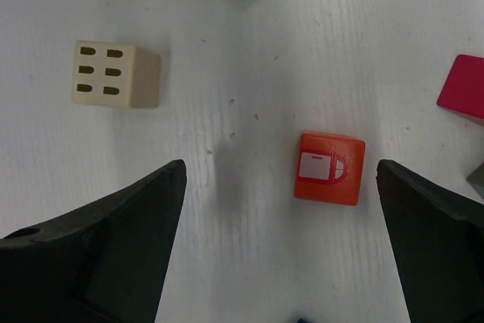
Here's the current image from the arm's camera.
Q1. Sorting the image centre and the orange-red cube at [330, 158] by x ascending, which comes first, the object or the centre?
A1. the centre

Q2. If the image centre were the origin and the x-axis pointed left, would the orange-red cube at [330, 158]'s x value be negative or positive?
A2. negative

